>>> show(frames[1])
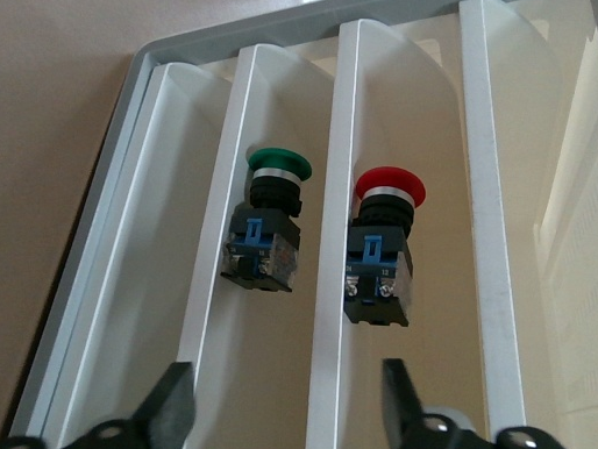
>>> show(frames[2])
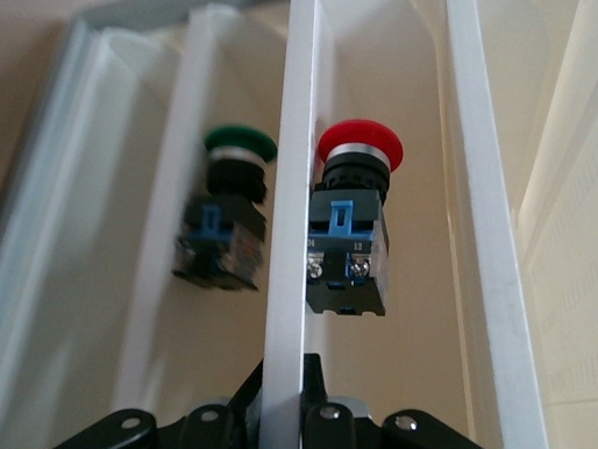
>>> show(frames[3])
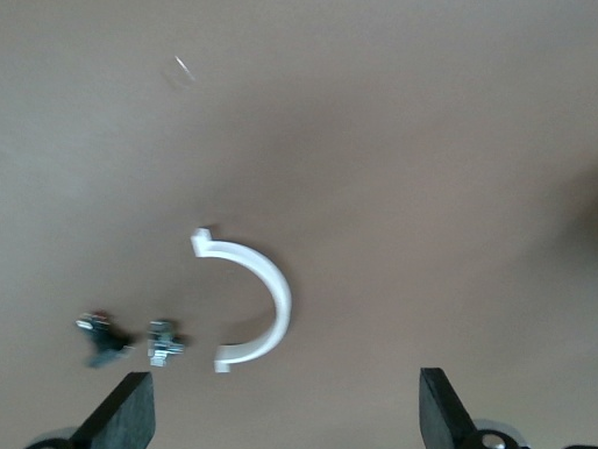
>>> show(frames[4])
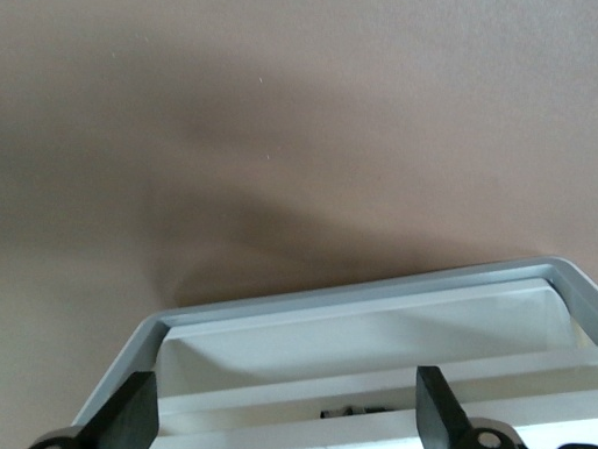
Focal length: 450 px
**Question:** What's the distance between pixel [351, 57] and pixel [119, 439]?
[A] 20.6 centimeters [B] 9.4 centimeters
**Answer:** A

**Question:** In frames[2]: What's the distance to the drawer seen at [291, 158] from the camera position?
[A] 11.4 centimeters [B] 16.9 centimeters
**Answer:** B

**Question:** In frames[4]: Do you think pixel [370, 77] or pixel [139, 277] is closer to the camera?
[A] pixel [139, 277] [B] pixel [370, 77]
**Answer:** B

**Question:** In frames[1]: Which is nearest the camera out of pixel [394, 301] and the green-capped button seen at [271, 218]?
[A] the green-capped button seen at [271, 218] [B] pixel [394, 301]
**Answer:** B

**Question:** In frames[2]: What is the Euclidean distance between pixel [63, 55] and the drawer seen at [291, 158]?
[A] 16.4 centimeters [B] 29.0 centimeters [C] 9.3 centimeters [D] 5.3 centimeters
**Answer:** A

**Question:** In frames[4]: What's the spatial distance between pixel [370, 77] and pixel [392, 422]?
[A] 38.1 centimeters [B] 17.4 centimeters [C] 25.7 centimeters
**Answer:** B

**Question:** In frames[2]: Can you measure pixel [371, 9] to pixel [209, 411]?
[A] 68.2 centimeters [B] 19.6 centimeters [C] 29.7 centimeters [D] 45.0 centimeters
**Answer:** B

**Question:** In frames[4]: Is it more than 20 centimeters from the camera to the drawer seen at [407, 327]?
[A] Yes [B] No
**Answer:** A

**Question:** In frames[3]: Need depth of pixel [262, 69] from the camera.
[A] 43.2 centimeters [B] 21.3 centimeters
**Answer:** A

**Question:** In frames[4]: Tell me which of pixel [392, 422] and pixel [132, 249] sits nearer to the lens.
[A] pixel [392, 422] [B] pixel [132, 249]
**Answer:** A

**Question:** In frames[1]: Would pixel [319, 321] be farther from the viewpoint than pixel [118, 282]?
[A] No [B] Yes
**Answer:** A

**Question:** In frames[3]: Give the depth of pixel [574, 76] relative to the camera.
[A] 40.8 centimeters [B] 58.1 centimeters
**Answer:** A

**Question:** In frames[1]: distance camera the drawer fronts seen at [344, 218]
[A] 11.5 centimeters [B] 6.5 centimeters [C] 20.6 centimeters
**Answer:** C

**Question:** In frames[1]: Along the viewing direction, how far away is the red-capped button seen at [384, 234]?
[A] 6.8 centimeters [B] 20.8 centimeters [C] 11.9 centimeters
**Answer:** B

